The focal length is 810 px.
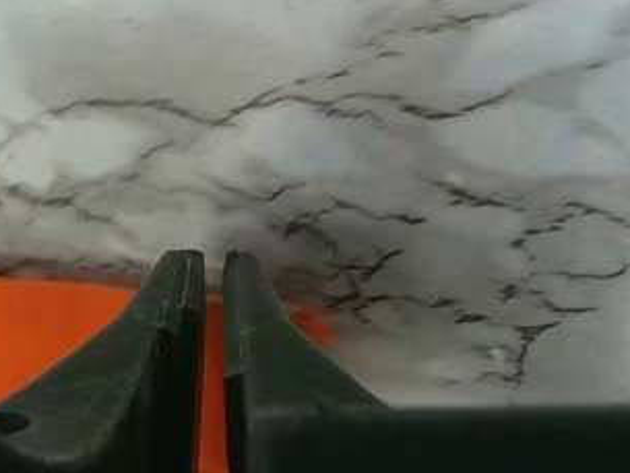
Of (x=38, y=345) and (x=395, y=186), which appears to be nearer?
(x=395, y=186)

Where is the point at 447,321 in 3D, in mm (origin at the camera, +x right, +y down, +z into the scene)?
(24, 15, 153)

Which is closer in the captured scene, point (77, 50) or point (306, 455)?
point (306, 455)

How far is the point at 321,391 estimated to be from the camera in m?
0.08

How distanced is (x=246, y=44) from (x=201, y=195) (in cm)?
3.1

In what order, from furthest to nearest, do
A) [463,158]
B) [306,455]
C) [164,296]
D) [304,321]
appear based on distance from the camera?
[304,321]
[463,158]
[164,296]
[306,455]

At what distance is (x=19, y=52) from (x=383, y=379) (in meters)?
0.10

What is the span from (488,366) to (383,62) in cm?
6.0

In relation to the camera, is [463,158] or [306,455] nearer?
[306,455]

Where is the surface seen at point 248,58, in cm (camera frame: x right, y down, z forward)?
(-1.2, -3.1, 14.0)

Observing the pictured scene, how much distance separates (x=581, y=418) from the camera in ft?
0.11

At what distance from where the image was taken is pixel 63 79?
0.491 feet

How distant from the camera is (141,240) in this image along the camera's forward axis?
0.16 meters

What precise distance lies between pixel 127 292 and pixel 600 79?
0.314 ft

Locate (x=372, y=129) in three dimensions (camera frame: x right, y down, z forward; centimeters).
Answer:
(1.0, -1.9, 14.0)

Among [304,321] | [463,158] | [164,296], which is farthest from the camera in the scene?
[304,321]

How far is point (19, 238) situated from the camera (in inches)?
6.64

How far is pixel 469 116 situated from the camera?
5.34 inches

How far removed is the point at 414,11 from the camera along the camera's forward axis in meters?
0.13

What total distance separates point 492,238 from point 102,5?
3.19 inches

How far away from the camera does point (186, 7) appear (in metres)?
0.14

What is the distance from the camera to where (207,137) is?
148mm

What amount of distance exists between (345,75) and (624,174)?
0.05m
